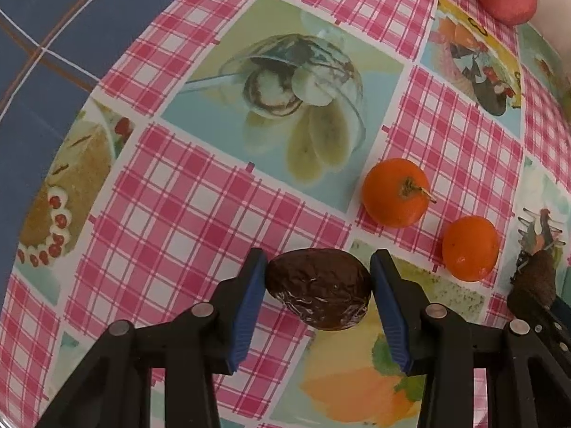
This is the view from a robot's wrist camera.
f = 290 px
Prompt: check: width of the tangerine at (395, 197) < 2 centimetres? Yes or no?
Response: No.

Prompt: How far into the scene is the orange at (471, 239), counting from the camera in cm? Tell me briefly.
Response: In this image, the depth of the orange at (471, 239) is roughly 13.9 centimetres.

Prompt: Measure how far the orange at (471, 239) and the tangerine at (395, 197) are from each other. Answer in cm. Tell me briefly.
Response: Between the orange at (471, 239) and the tangerine at (395, 197), the distance is 5.4 centimetres.

